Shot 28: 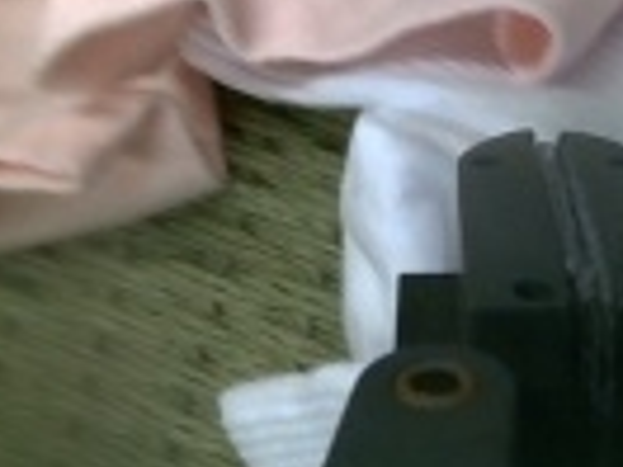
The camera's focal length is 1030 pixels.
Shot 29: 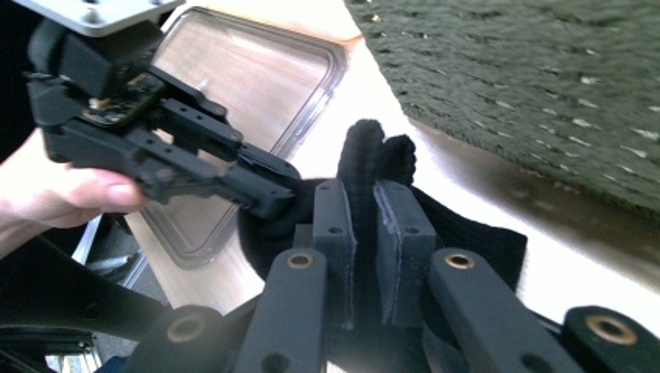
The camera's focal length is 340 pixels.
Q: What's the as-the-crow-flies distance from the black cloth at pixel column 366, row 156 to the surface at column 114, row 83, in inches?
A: 5.5in
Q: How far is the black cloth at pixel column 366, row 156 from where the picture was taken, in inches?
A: 4.3in
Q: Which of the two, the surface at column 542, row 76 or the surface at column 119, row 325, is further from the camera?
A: The surface at column 119, row 325
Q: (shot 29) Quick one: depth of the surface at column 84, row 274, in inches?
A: 16.6in
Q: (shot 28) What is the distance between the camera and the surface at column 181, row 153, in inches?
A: 9.0in
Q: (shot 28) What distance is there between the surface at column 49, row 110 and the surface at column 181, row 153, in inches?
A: 1.1in
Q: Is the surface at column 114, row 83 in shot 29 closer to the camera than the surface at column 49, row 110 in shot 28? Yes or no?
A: Yes
